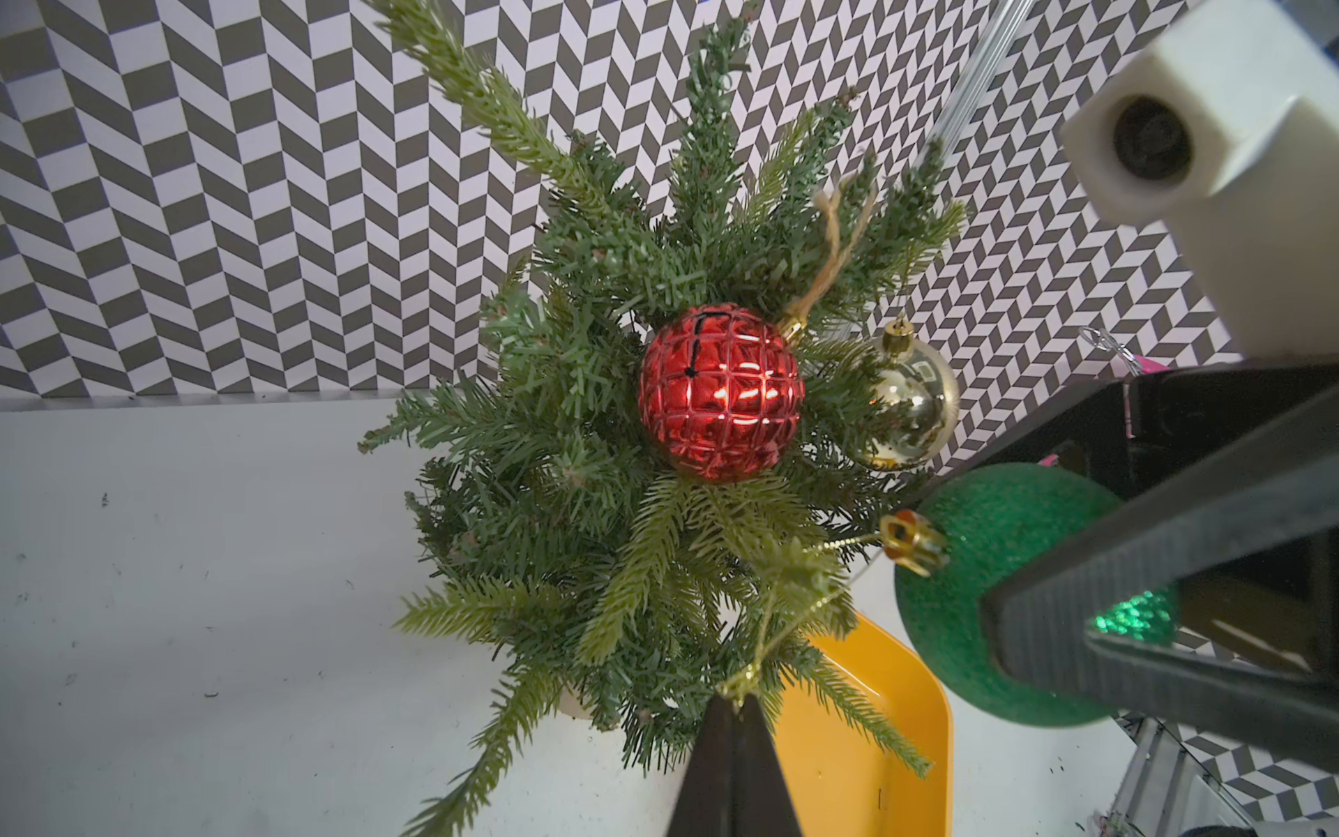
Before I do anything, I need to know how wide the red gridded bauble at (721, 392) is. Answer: 51 mm
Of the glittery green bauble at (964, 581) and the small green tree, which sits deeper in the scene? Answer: the small green tree
